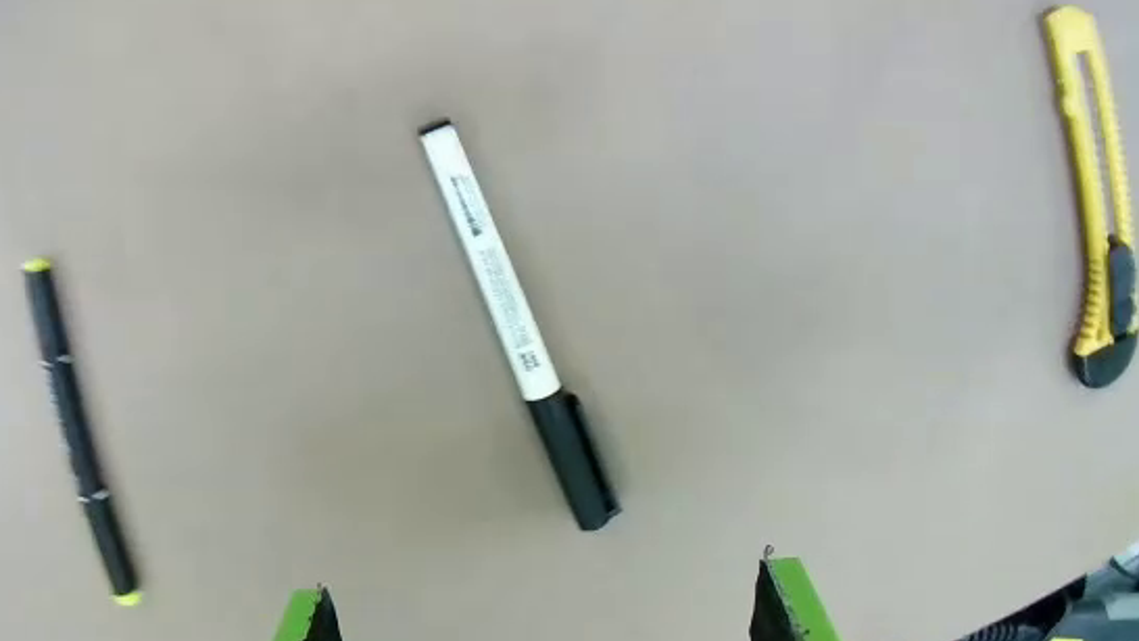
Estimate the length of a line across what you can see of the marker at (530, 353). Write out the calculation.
Actual size ≈ 13.6 cm
Edge pixels: (433, 123), (604, 525)
Size in pixels = √((604 - 433)² + (525 - 123)²) = 437 px
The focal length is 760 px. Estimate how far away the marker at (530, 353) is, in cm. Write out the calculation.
Distance from the camera = focal length · actual size / size in pixels = 760 · 13.6 / 437 = 23.7 cm
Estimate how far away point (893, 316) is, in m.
0.229
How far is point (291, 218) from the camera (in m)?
0.220
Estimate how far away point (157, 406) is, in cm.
23.9
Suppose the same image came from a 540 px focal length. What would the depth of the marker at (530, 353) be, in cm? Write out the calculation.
Distance from the camera = focal length · actual size / size in pixels = 540 · 13.6 / 437 = 16.8 cm
